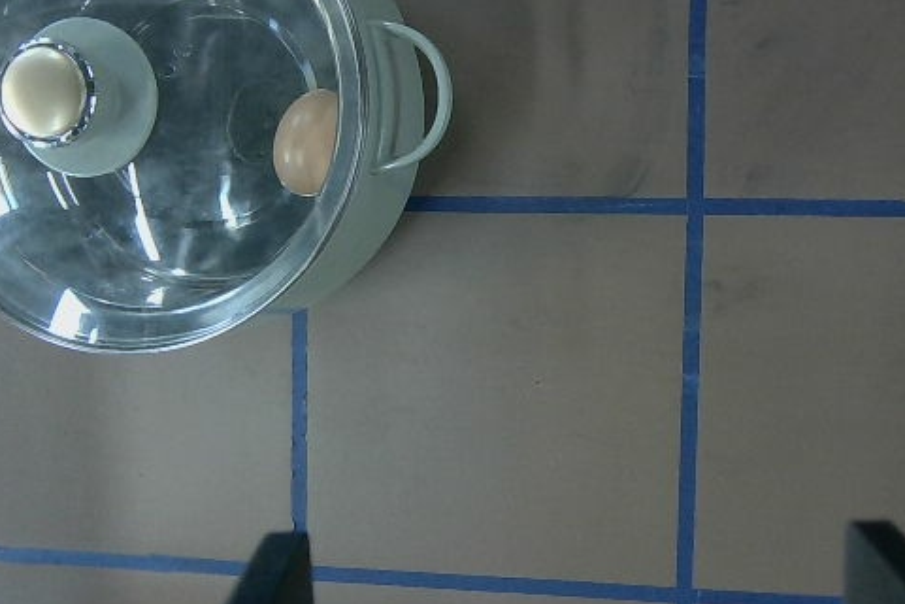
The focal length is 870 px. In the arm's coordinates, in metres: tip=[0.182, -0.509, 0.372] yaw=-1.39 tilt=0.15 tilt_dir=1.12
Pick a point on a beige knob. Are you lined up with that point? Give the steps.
Beige knob: at (42, 85)
Where the gripper would land: (603, 314)
Gap right in the picture: about -0.223 m
Gap up in the picture: about 0.118 m
Picture right, in the arm's axes = (cos(yaw), sin(yaw)) = (cos(-1.39), sin(-1.39)) = (0.180, -0.984)
Picture up, in the arm's axes = (-sin(yaw), cos(yaw)) = (0.984, 0.180)
Move = gap right * picture right + gap up * picture up = -0.223 * (0.180, -0.984) + 0.118 * (0.984, 0.180) = (0.076, 0.241) m
Target = tip + move = (0.182, -0.509) + (0.076, 0.241) = (0.258, -0.268) m
Distance to move = sqrt(0.076^2 + 0.241^2) = 0.253 m
Lined up (within 0.02 m)? 0.253 >= 0.02, so no
